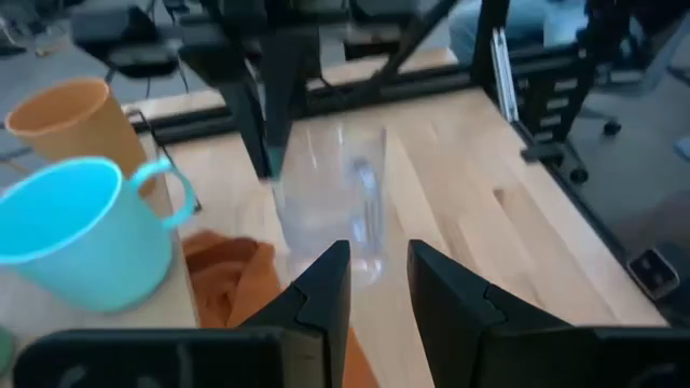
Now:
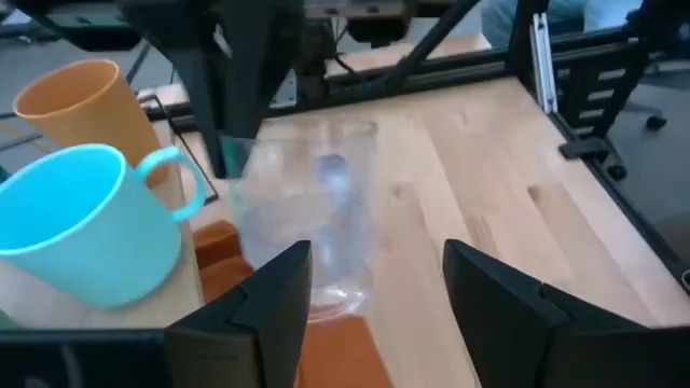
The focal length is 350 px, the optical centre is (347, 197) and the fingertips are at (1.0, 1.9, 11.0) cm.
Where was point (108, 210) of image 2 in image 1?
[107, 219]
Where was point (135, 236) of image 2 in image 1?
[132, 242]
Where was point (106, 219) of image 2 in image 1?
[105, 227]
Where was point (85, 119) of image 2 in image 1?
[79, 134]
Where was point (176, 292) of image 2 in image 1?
[169, 296]
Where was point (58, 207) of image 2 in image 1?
[55, 218]
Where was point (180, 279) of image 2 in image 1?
[172, 284]
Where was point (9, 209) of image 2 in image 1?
[8, 221]
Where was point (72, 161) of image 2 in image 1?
[69, 174]
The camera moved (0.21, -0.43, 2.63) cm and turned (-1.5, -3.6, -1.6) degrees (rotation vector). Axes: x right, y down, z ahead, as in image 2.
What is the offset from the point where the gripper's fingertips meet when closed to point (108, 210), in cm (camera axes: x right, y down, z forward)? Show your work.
In image 1: (107, 219)
Lens distortion: small
With the camera's turn undone = (107, 219) rotated by (1.5, 3.6, 1.6) degrees = (138, 203)
Parallax in x = 138 - 108 = 30 px
Pixels from centre = 138 - 347 = -209 px
Depth = (focal length * move right - pixels from centre * move ahead) / parallax = (350 * 0.21 - (-209) * 2.63) / 30 = (73.5 - (-549.67)) / 30 = 623.17 / 30 = 20.8 cm
Right of the camera: about -14.4 cm
Down from the camera: about 0.8 cm
From the fingertips = (right, down, depth) - fingertips = (-14.4, 0.8, 20.8) - (1.0, 1.9, 11.0) = (-15.4, -1.1, 9.8) cm
Is that point where the fingertips would close? no
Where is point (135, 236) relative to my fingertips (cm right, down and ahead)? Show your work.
In image 1: (132, 242)
Lens distortion: small
With the camera's turn undone = (132, 242) rotated by (1.5, 3.6, 1.6) degrees = (161, 226)
Parallax in x = 161 - 135 = 26 px
Pixels from centre = 161 - 347 = -186 px
Depth = (focal length * move right - pixels from centre * move ahead) / parallax = (350 * 0.21 - (-186) * 2.63) / 26 = (73.5 - (-489.18)) / 26 = 562.68 / 26 = 21.6 cm
Right of the camera = (x - centre x) * depth / focal length = (135 - 347) * 21.6 / 350 = -13.1 cm
Down from the camera = (y - centre y) * depth / focal length = (236 - 197) * 21.6 / 350 = 2.4 cm
From the fingertips = (right, down, depth) - fingertips = (-13.1, 2.4, 21.6) - (1.0, 1.9, 11.0) = (-14.1, 0.5, 10.6) cm
Is that point where the fingertips would close? no
